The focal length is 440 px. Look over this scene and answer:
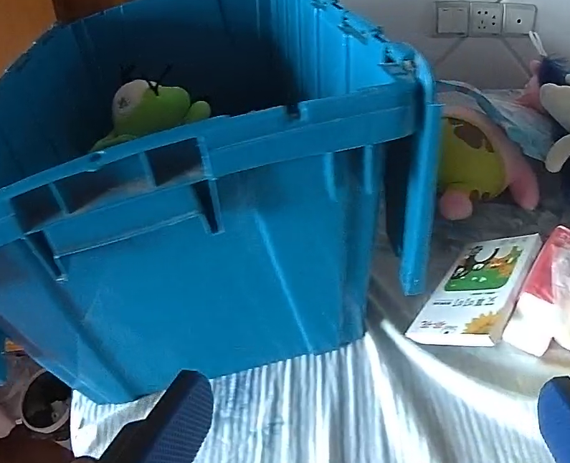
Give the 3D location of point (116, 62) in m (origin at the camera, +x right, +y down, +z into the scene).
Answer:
(-0.309, -0.296, 0.706)

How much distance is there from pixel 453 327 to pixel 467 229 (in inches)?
7.69

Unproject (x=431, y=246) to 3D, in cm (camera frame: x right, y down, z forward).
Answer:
(18.7, 1.8, 54.3)

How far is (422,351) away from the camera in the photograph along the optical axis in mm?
425

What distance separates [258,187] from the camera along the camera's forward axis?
0.904 ft

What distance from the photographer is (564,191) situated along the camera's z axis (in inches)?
20.26

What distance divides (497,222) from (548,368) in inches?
9.02

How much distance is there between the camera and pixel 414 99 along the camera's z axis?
0.808 feet

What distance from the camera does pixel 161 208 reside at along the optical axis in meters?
0.26

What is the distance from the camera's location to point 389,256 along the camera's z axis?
1.778 ft

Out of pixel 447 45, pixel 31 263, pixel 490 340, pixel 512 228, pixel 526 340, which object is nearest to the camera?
pixel 31 263

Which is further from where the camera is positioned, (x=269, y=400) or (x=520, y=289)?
(x=269, y=400)

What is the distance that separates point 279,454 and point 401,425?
120 mm

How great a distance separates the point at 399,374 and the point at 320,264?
16.5cm

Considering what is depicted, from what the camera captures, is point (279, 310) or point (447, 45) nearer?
point (279, 310)

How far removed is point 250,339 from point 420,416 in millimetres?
179

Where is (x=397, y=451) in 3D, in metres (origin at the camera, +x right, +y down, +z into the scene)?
(0.097, 0.203, 0.361)

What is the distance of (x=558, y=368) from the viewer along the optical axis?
0.38 meters

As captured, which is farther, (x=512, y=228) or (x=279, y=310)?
(x=512, y=228)

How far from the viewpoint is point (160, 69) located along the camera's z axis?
0.73 m

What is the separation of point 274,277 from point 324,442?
0.17m

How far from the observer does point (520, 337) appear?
40.2cm

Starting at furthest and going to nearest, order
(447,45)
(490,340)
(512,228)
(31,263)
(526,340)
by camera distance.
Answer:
(447,45) → (512,228) → (526,340) → (490,340) → (31,263)
